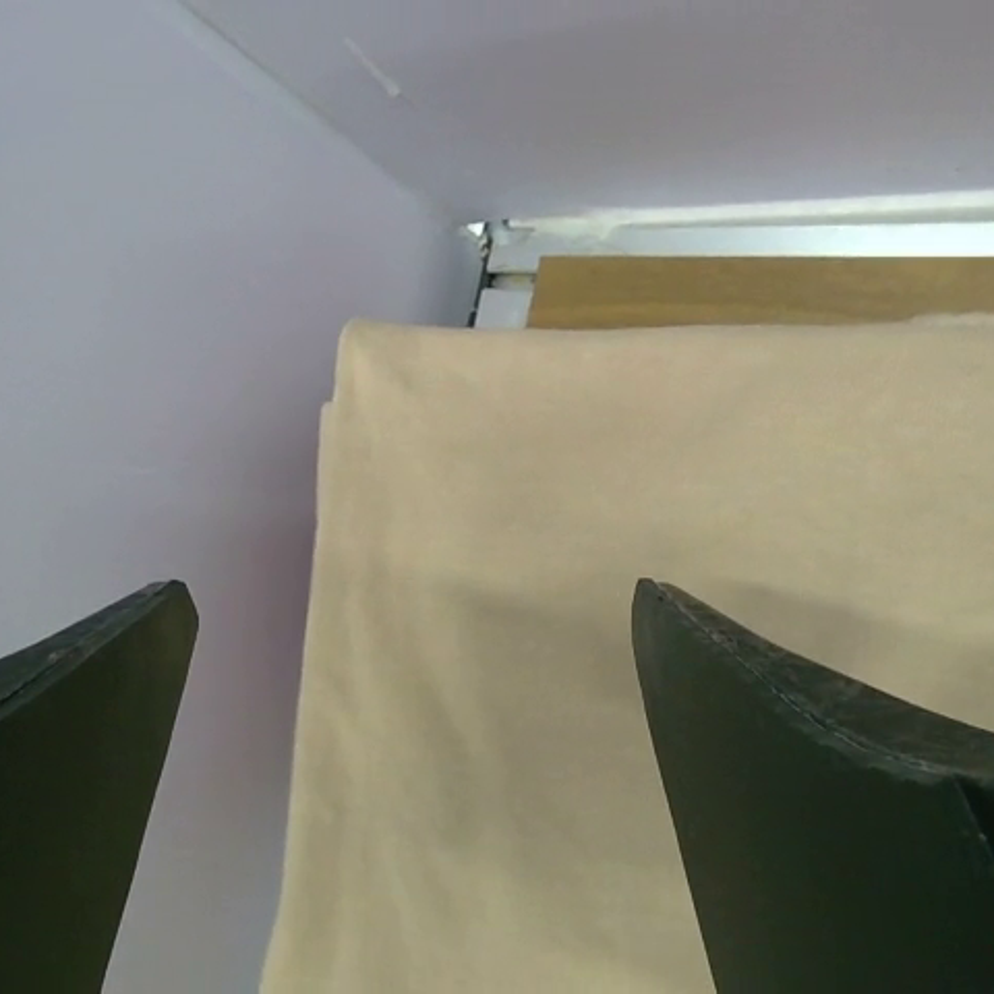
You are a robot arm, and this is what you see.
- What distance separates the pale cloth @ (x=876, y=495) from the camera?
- about 19.0 cm
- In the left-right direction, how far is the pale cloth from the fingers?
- 10.9 cm right
